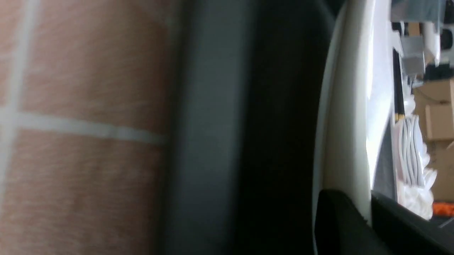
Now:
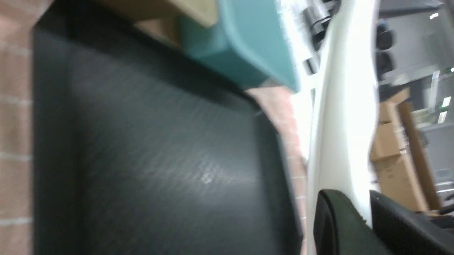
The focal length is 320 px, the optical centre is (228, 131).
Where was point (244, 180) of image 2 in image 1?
hidden
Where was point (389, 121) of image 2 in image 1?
[448, 101]
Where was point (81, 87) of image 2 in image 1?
out of view
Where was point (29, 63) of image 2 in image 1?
out of view
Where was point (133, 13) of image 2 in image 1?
out of view
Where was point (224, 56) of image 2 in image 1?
out of view
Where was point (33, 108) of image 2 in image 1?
out of view
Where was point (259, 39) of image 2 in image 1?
out of view
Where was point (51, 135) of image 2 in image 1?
out of view
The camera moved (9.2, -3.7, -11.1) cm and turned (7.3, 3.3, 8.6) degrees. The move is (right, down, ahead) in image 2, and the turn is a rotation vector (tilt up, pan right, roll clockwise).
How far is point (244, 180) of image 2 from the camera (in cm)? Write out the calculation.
In image 1: hidden, so can't triangulate
Estimated depth ≈ 46.5 cm
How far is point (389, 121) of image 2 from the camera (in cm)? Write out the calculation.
In image 1: (448, 101)
Lens distortion: small
Corrected for the turn = (448, 101) rotated by (-7.3, -3.3, -8.6) degrees = (416, 112)
Shift in x = 416 - 389 = 27 px
Pixels from centre = 416 - 228 = 188 px
Depth = (focal length · move right - pixels from centre · move ahead) / shift = (320 · 9.2 - 188 · (-11.1)) / 27 = (2944 - (-2086.8)) / 27 = 5030.8 / 27 = 186.3 cm
